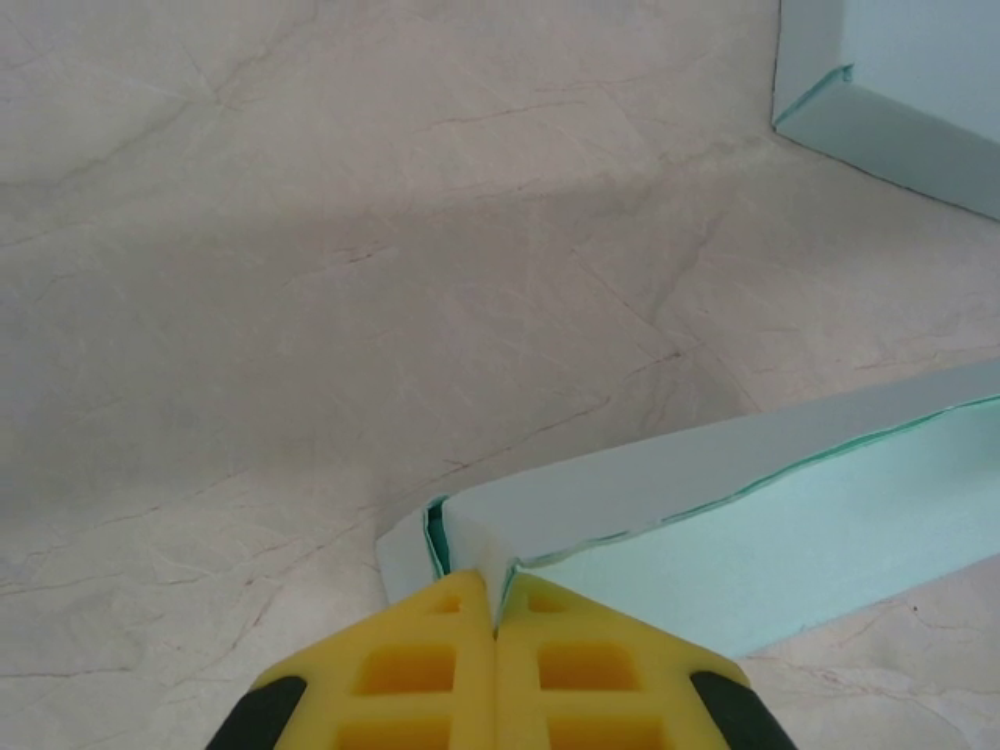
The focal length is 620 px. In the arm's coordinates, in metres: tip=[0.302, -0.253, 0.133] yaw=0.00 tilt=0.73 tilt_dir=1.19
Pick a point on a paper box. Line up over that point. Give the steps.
Paper box: at (886, 85)
Going straight down, the gripper lands at: (389, 560)
Gap right in the image ≈ 0.187 m
Gap up in the image ≈ 0.179 m
Image right, in the arm's axes = (cos(yaw), sin(yaw)) = (cos(0.00), sin(0.00)) = (1.000, 0.000)
Image up, in the arm's axes = (-sin(yaw), cos(yaw)) = (0.000, 1.000)
Move = gap right · image right + gap up · image up = 0.187 · (1.000, 0.000) + 0.179 · (0.000, 1.000) = (0.187, 0.179) m
Target = tip + move = (0.302, -0.253) + (0.187, 0.179) = (0.489, -0.074) m
Distance to move = √(0.187² + 0.179²) = 0.259 m
Lined up before the move (within 0.02 m)? 0.259 ≥ 0.02, so no
